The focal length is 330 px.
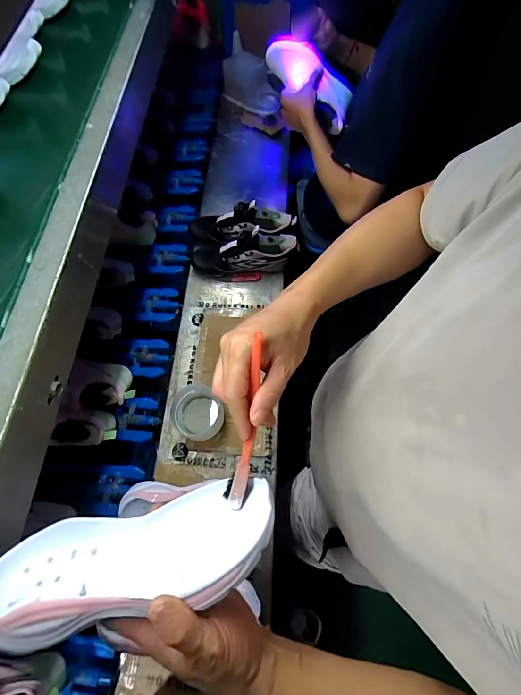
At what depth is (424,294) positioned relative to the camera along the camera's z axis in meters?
0.305

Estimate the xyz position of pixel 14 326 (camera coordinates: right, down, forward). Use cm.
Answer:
(-26.3, -2.4, 34.4)

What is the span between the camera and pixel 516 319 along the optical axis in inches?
8.18

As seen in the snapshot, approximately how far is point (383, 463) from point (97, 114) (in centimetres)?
59.1

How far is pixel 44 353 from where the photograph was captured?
0.360 metres

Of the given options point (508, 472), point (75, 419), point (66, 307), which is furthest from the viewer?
point (75, 419)

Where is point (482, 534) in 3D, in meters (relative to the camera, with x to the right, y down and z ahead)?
(0.139, 0.116, 0.221)

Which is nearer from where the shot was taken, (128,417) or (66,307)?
(66,307)

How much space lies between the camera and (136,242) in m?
0.844

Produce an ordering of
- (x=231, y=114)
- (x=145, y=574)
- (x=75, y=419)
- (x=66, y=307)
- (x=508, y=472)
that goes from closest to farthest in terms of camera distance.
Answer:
(x=508, y=472) < (x=145, y=574) < (x=66, y=307) < (x=75, y=419) < (x=231, y=114)

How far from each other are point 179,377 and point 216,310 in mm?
174

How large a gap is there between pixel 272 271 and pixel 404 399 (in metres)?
0.545

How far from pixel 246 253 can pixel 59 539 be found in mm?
593

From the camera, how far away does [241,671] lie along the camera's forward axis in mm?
272

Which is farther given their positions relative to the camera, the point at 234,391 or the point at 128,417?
the point at 128,417

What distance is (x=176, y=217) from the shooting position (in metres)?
0.895

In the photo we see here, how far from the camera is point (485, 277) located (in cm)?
24.0

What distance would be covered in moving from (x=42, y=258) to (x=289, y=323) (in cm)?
30.3

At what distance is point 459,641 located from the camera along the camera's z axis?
0.872ft

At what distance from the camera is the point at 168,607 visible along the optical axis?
9.71 inches

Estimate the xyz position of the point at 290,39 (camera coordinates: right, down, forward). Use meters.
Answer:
(0.069, -0.708, 0.720)

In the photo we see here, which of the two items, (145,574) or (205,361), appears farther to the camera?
(205,361)
